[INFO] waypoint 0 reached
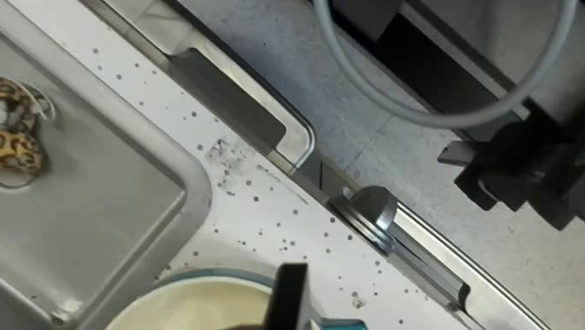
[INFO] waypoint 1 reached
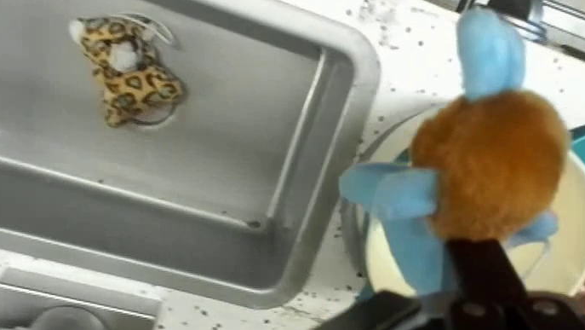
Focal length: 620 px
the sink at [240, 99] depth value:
41cm
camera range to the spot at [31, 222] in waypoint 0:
44cm
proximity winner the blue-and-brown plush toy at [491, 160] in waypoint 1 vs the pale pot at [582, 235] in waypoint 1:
The blue-and-brown plush toy
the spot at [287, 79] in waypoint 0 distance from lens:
94cm
